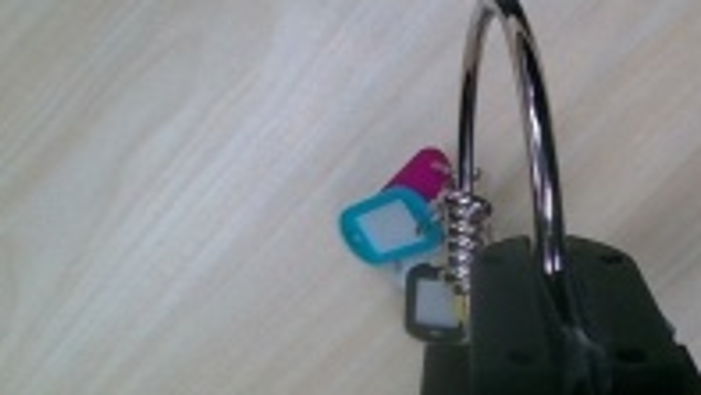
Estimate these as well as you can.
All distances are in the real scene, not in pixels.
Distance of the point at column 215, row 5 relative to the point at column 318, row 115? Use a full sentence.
As the crow flies, the point at column 318, row 115 to the point at column 215, row 5 is 5 cm.
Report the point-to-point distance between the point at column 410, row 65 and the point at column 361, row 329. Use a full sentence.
The estimated distance from the point at column 361, row 329 to the point at column 410, row 65 is 9 cm.
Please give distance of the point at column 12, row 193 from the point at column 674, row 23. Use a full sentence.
The segment joining the point at column 12, row 193 and the point at column 674, row 23 has a length of 23 cm.
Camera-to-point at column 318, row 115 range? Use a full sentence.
Measured from the camera, the point at column 318, row 115 is 26 cm away.
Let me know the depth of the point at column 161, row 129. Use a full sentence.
The depth of the point at column 161, row 129 is 27 cm.
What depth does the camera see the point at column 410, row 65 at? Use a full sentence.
The z-distance from the camera to the point at column 410, row 65 is 26 cm.
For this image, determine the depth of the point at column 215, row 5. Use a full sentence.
From the viewpoint of this photo, the point at column 215, row 5 is 27 cm away.
